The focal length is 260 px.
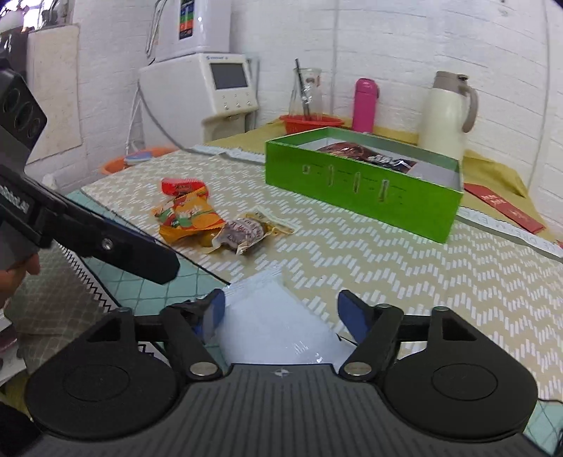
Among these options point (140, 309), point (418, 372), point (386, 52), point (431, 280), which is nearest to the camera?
point (418, 372)

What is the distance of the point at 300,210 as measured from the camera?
0.332 meters

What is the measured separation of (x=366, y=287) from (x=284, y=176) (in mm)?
215

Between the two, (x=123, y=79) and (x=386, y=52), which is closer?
(x=386, y=52)

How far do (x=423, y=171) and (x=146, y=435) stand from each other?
509mm

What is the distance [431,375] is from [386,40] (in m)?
0.812

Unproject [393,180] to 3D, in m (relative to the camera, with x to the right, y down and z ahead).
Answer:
(0.127, -0.055, 0.281)

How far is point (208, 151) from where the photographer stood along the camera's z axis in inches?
22.39

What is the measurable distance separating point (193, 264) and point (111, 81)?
1.036m

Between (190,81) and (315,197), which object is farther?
(190,81)

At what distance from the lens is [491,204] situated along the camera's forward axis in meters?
0.394

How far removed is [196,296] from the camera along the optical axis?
20.0cm

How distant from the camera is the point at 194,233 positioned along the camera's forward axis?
0.251m

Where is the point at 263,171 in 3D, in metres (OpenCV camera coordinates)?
(-0.033, -0.101, 0.456)

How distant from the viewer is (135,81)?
868mm

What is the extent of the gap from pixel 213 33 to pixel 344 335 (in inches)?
35.54

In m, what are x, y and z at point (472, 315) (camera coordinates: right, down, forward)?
(0.167, 0.076, 0.178)

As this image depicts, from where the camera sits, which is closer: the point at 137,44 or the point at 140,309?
the point at 140,309

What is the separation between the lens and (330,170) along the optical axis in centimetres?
32.5

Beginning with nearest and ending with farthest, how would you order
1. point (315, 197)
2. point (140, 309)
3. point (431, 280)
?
point (140, 309), point (431, 280), point (315, 197)

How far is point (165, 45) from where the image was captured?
2.319 ft

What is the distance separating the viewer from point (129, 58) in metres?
0.792

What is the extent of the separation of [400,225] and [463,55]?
59.9 centimetres
